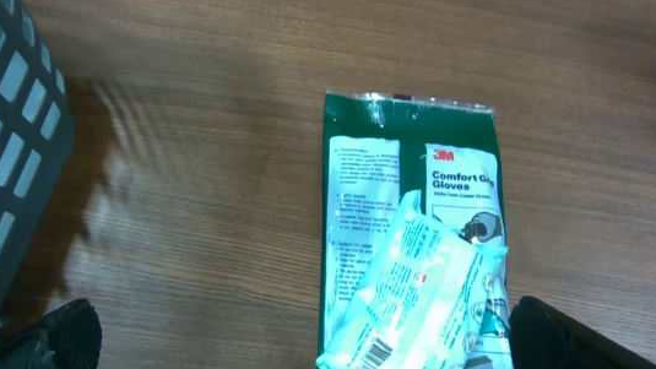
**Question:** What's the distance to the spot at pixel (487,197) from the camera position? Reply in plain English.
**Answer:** I'd estimate 29.1cm.

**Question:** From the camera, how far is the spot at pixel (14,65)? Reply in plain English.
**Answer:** The depth is 17.8cm.

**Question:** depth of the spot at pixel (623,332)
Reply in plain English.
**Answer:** Approximately 29.2cm.

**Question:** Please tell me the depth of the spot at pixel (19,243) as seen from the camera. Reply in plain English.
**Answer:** It's 22.4cm away.

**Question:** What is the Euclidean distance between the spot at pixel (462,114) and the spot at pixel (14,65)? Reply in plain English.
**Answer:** I'd say 29.6cm.

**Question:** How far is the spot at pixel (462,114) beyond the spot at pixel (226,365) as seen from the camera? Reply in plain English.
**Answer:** The spot at pixel (462,114) sits 8.3cm further back.

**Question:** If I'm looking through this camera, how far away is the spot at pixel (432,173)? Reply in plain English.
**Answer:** Roughly 28.9cm from the viewpoint.

